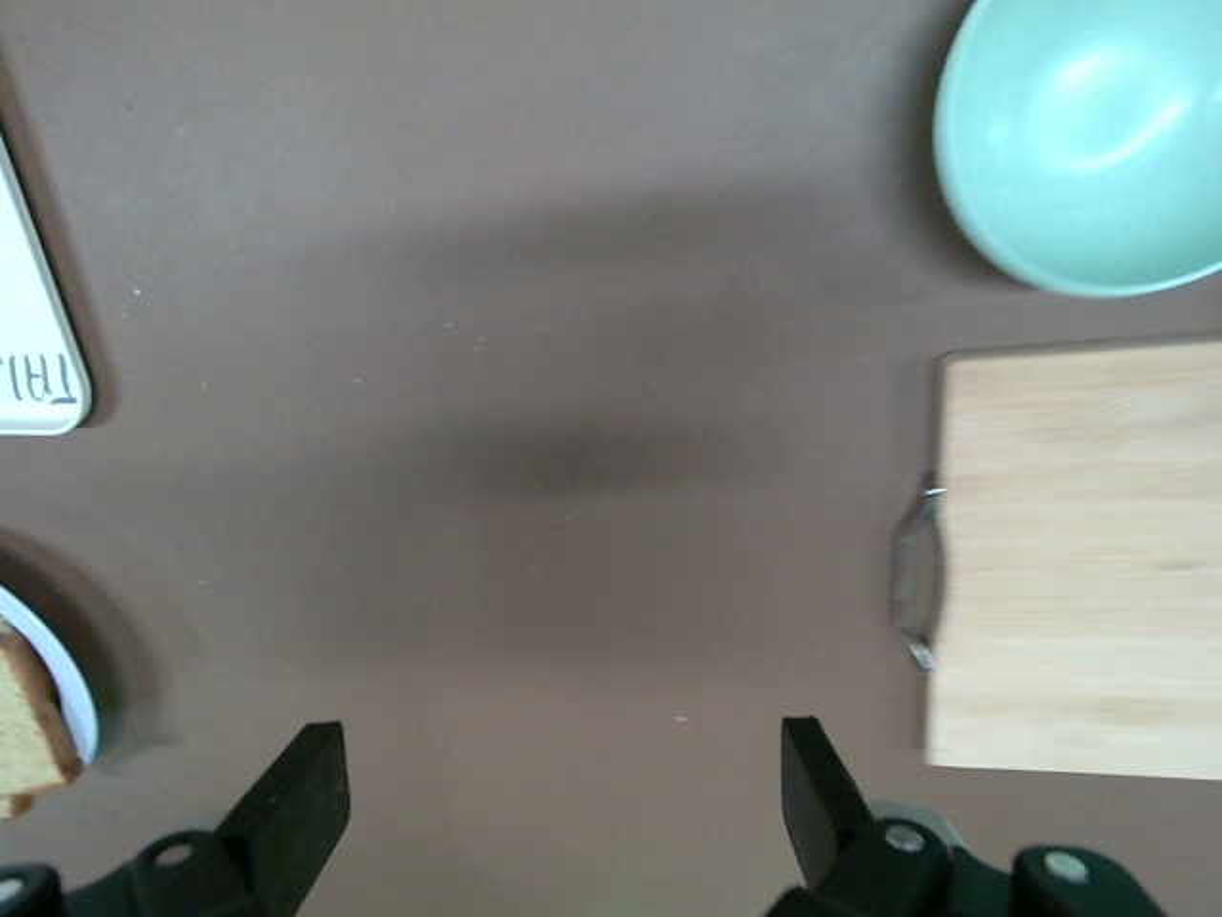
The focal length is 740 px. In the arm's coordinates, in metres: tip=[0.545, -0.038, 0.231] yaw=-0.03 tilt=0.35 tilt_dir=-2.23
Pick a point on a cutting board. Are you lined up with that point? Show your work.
Cutting board: pixel (1079, 457)
Going straight down, the gripper lands at: (687, 403)
Gap right in the picture ~ 0.182 m
Gap up in the picture ~ -0.012 m
Picture right, in the arm's axes = (cos(yaw), sin(yaw)) = (cos(-0.03), sin(-0.03)) = (1.000, -0.030)
Picture up, in the arm's axes = (-sin(yaw), cos(yaw)) = (0.030, 1.000)
Move = gap right * picture right + gap up * picture up = 0.182 * (1.000, -0.030) + (-0.012) * (0.030, 1.000) = (0.182, -0.017) m
New position = tip + move = (0.545, -0.038) + (0.182, -0.017) = (0.727, -0.055) m
Length of the move = sqrt(0.182**2 + (-0.017)**2) = 0.183 m
Lined up (within 0.02 m)? 0.183 >= 0.02, so no
